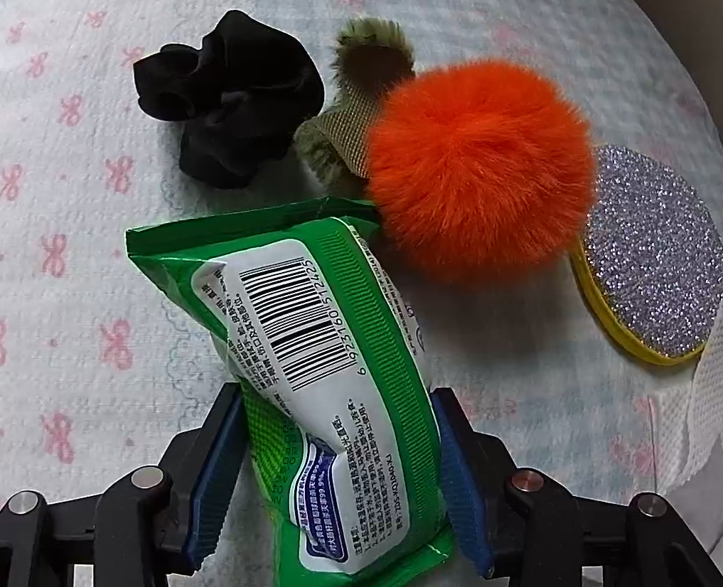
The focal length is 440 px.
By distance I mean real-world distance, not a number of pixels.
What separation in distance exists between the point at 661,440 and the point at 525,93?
14.3cm

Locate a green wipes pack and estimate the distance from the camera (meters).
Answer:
[318,391], 0.085 meters

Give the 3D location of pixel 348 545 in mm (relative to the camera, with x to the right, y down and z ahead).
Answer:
(-2, 55, 84)

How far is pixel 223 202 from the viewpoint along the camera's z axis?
0.435 feet

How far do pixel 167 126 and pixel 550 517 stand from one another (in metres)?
0.159

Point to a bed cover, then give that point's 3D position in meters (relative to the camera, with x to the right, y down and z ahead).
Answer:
(20, 207), at (-0.117, -0.030, 0.114)

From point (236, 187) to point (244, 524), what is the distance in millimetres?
103

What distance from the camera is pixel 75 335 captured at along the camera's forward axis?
10.9 centimetres

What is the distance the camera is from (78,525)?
0.061m

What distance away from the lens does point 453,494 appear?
83mm

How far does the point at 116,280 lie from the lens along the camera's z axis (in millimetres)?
117

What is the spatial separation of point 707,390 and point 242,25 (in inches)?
8.84

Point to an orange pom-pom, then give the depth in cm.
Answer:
(482, 171), 9.9 cm

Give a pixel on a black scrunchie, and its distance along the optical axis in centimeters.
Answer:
(226, 93), 10.7 centimeters

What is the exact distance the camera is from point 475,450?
0.086m

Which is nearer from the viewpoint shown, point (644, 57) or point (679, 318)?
point (679, 318)

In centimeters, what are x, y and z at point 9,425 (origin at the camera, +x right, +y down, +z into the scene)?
(-10.4, 4.0, 9.4)

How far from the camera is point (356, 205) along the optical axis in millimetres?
116

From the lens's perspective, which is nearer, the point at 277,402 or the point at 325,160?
the point at 277,402

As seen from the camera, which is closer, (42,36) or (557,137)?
(557,137)

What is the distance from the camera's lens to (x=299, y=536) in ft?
0.285
